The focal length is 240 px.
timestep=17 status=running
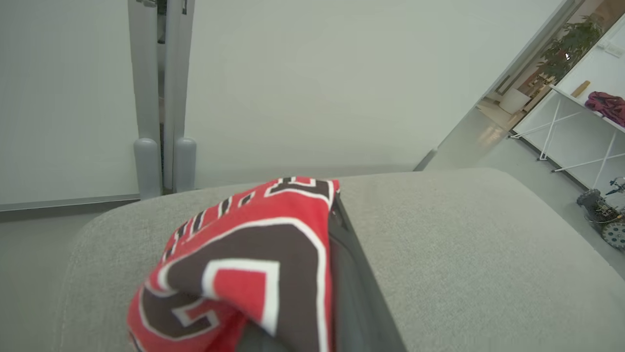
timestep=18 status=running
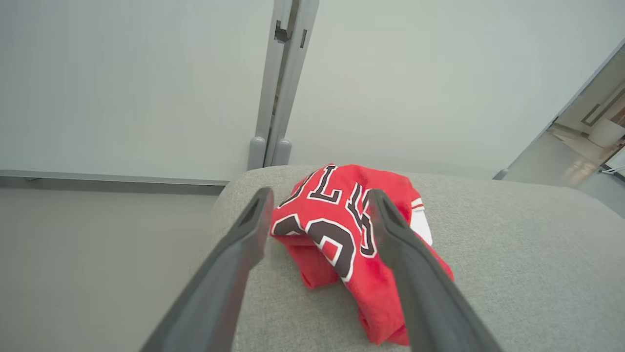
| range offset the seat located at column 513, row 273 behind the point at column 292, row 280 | 2.3 in |
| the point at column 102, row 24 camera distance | 16.5 in |
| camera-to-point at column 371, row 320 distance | 6.7 in |
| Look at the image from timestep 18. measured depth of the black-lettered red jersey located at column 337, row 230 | 7.3 in |
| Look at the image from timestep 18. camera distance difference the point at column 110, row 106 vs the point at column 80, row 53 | 3.0 in |
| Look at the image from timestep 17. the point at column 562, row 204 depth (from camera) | 72.7 in |
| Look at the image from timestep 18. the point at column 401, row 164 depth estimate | 31.8 in |
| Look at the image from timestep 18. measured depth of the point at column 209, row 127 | 23.6 in |
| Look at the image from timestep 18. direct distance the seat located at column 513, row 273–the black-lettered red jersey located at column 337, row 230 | 11.3 in |
